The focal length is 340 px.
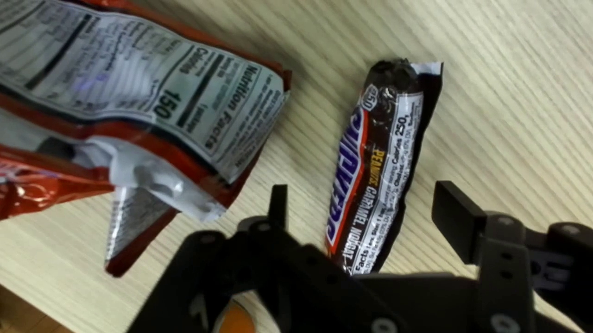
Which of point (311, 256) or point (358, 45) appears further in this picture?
point (358, 45)

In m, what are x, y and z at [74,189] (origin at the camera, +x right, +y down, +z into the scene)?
(-0.094, 0.011, 0.141)

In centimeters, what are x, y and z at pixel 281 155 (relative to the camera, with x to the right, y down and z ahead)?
(-1.0, -0.4, 18.5)

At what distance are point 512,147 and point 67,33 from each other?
20.9cm

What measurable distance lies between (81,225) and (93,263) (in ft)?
0.09

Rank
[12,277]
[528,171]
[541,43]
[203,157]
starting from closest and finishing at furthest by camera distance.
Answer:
[203,157] < [541,43] < [528,171] < [12,277]

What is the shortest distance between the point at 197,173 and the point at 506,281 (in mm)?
100

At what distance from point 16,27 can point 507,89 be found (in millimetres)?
208

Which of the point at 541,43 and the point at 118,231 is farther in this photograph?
the point at 541,43

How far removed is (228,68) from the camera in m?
0.14

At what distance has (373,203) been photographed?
16.7 cm

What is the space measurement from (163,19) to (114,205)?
81mm

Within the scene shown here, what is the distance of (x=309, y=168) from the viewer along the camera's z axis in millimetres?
187

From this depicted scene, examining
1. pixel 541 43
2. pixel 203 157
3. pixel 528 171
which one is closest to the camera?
pixel 203 157

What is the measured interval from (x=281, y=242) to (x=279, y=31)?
0.10 metres

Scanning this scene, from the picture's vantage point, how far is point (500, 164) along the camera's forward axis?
0.18m

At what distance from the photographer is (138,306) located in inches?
9.12

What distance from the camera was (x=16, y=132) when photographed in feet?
0.33

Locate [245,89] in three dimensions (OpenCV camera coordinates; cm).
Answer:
(-2.2, -3.0, 13.6)

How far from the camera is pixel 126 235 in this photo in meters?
0.13

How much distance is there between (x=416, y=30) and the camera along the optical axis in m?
0.16

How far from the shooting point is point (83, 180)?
0.336 feet

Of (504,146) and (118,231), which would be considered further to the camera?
(504,146)
